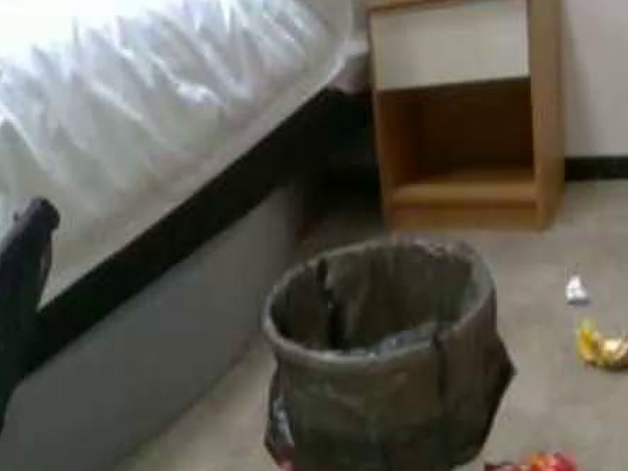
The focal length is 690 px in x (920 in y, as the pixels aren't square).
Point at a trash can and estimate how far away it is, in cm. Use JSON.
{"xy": [394, 373], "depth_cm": 62.8}
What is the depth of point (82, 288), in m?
1.012
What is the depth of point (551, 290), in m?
1.338
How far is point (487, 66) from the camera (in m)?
1.532
